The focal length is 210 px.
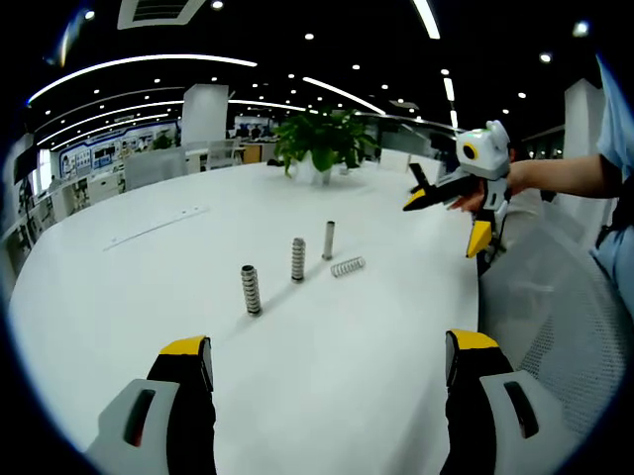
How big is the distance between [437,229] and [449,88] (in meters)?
4.955

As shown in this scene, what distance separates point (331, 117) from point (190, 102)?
536.9cm

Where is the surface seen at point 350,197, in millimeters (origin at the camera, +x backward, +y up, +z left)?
(-641, 135, -77)

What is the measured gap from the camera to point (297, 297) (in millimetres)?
240

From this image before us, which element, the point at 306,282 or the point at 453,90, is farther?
the point at 453,90

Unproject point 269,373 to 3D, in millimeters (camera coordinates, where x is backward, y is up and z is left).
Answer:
(-149, -113, 47)

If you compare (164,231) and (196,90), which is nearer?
(164,231)

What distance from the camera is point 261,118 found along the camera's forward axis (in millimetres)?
5340

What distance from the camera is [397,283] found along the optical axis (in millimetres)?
278

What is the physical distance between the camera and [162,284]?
21.9 centimetres

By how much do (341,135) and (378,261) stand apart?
0.485 metres

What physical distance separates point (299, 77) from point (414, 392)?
599.4 centimetres

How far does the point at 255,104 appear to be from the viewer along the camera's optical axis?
5065 mm

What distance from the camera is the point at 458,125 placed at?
175.27 inches

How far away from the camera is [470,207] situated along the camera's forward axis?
286 millimetres

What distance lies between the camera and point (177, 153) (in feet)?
3.384

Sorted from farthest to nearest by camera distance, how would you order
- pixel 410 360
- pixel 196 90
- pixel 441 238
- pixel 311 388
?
pixel 196 90
pixel 441 238
pixel 410 360
pixel 311 388

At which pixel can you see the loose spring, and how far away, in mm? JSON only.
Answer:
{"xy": [347, 265], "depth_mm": 297}
